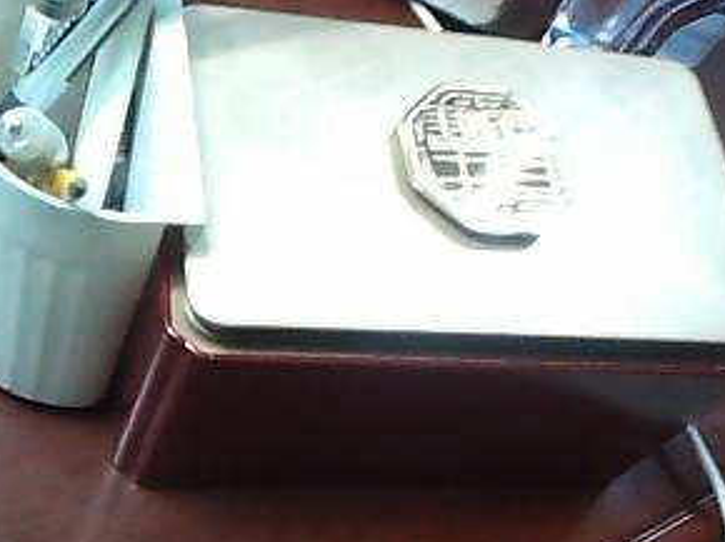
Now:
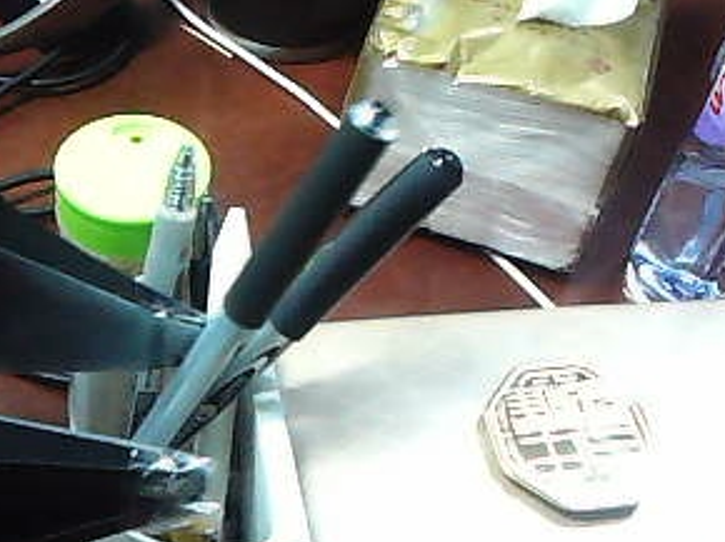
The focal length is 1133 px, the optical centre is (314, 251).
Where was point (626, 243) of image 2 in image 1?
[545, 15]
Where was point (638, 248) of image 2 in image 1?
[557, 21]
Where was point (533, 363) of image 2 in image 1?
[457, 84]
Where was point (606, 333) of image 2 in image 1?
[533, 69]
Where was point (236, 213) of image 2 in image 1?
out of view
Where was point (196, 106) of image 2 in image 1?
out of view
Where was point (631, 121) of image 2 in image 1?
out of view
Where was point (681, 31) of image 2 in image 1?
out of view
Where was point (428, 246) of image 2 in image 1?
out of view
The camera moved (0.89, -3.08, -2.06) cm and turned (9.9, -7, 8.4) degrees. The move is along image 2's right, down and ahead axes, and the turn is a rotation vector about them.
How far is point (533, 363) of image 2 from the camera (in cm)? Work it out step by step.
Match in image 1: (457, 84)
Lens distortion: small
Without the rotation = (457, 84) rotated by (-9.9, 7, -8.4) degrees = (586, 250)
Parallax in y = 250 - 363 = -113 px
Pixels from centre = 250 - 251 = -1 px
Depth = (focal length * move down - pixels from centre * move ahead) / parallax = (1133 * (-3.08) - (-1) * (-2.06)) / (-113) = (-3489.64 - 2.06) / (-113) = -3491.7 / (-113) = 30.9 cm
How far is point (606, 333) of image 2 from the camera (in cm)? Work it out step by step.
Match in image 1: (533, 69)
Lens distortion: small
Without the rotation = (533, 69) rotated by (-9.9, 7, -8.4) degrees = (661, 223)
Parallax in y = 223 - 333 = -110 px
Pixels from centre = 223 - 251 = -28 px
Depth = (focal length * move down - pixels from centre * move ahead) / parallax = (1133 * (-3.08) - (-28) * (-2.06)) / (-110) = (-3489.64 - 57.68) / (-110) = -3547.32 / (-110) = 32.2 cm
